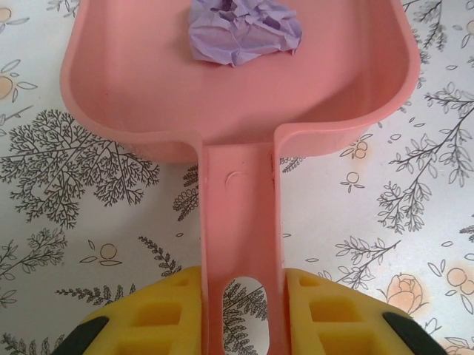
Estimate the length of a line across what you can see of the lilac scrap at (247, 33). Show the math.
Physical size ≈ 5.4 cm
Edges: (189, 33), (301, 33)
Apparent size = 301 - 189 = 112 px
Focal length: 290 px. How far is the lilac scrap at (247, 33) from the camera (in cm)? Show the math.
Distance from the camera = focal length · physical size / apparent size = 290 · 5.4 / 112 = 14.0 cm
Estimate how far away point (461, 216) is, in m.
0.14
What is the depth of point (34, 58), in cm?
15.0
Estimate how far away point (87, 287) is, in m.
0.13
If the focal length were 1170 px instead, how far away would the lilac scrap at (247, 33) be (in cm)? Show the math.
Distance from the camera = focal length · physical size / apparent size = 1170 · 5.4 / 112 = 56.4 cm
